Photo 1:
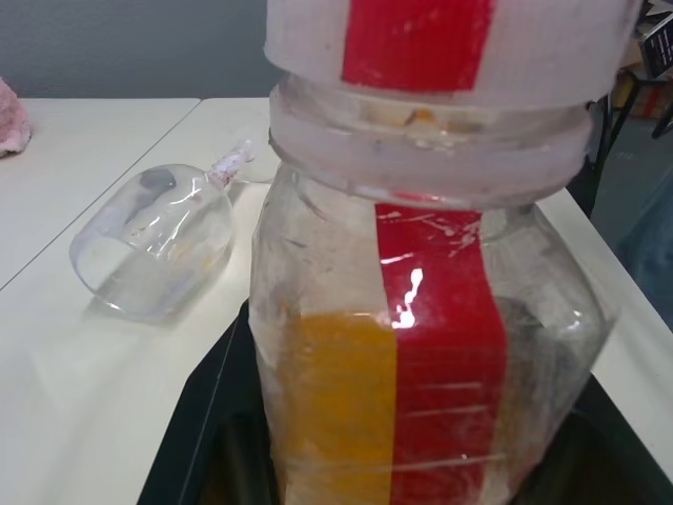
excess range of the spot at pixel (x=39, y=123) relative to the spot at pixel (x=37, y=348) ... 11.3 in
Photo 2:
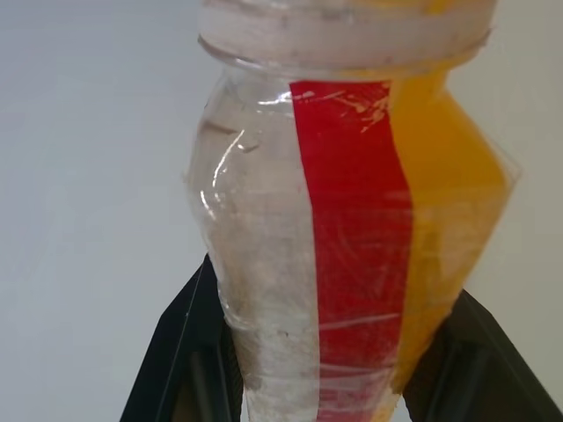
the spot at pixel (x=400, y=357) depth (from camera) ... 2.6 in
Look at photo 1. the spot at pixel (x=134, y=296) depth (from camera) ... 9.6 in
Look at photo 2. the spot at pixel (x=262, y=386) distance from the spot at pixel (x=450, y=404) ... 1.4 in
